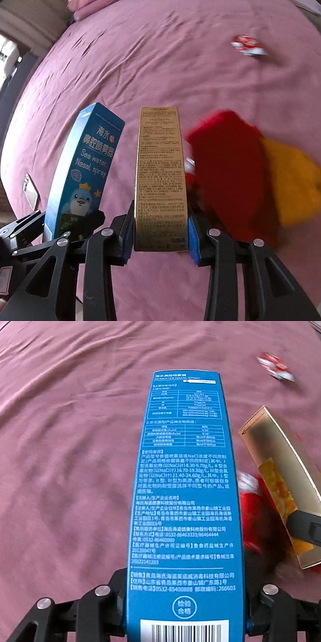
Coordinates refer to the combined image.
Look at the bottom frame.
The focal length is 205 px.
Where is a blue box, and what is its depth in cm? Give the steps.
Pixel: (186, 525)
Opposite edges: (129, 529), (241, 529)
Span in pixels = 241 - 129 = 112 px
Actual span ~ 4.5 cm
Distance from the camera = focal length * actual span / span in pixels = 205 * 4.5 / 112 = 8.2 cm
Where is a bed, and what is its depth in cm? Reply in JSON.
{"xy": [35, 428], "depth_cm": 20.4}
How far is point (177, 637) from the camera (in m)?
0.063
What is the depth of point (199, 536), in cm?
7.8
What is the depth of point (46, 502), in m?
0.193
